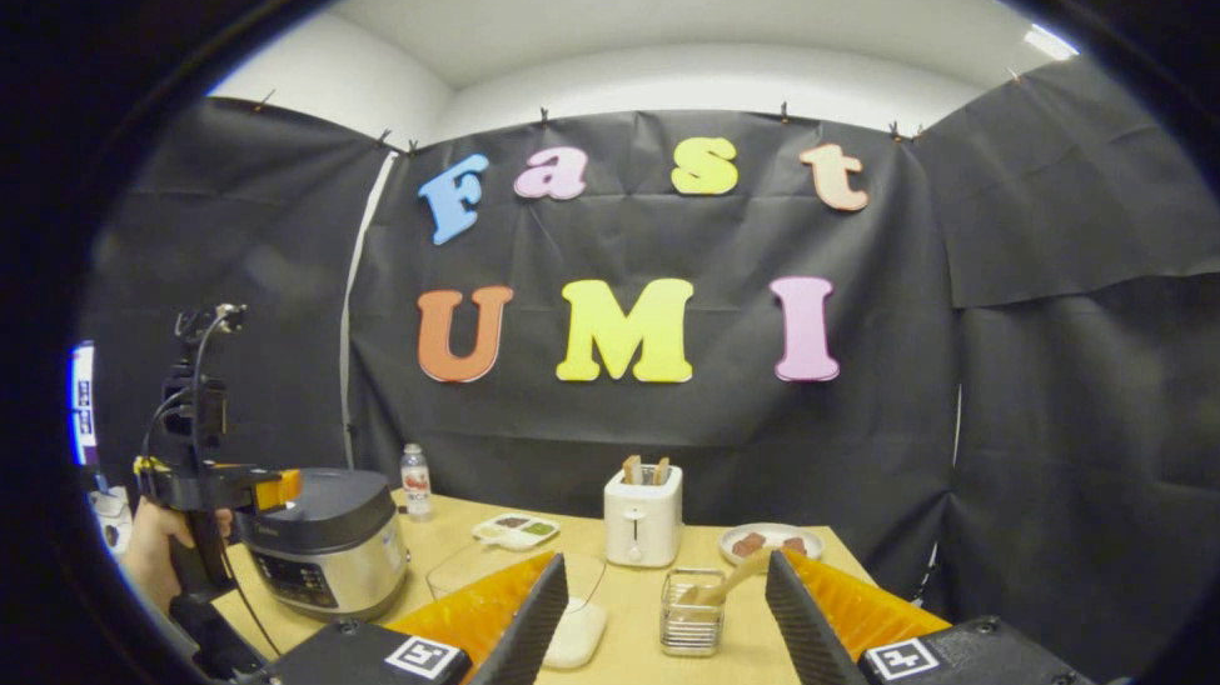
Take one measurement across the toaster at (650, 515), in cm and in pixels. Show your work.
True span ≈ 13.0 cm
Edges: (604, 515), (681, 515)
Apparent span = 681 − 604 = 77 px
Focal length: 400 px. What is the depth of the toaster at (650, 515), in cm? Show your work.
Distance = focal length × true span / apparent span = 400 × 13.0 / 77 = 67.5 cm
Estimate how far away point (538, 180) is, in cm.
98.2
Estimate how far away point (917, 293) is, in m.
0.898
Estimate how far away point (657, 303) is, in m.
0.990
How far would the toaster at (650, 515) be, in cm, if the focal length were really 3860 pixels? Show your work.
Distance = focal length × true span / apparent span = 3860 × 13.0 / 77 = 651.7 cm
